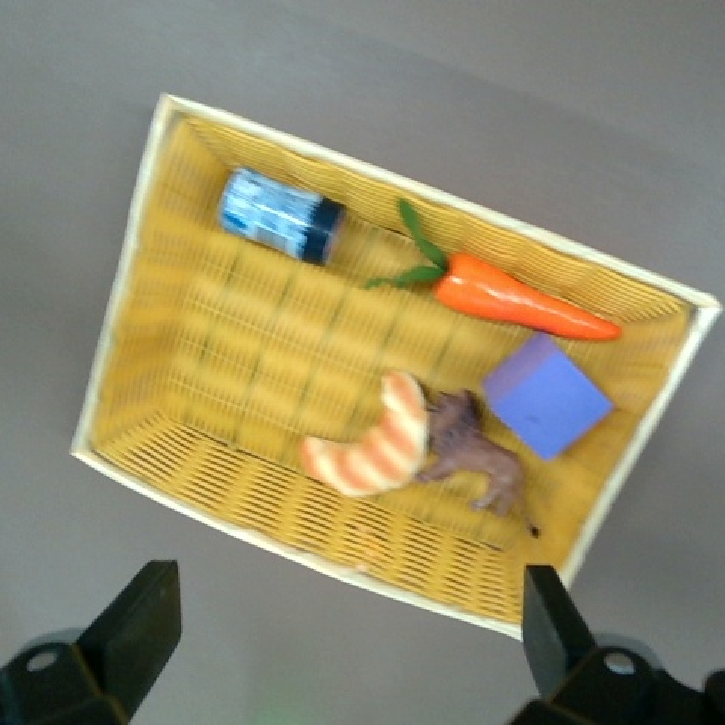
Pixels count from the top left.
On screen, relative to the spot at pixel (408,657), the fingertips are higher.
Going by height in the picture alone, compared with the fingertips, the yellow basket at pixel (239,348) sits higher.
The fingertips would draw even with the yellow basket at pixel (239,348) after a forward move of 0.320m.
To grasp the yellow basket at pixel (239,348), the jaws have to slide left.
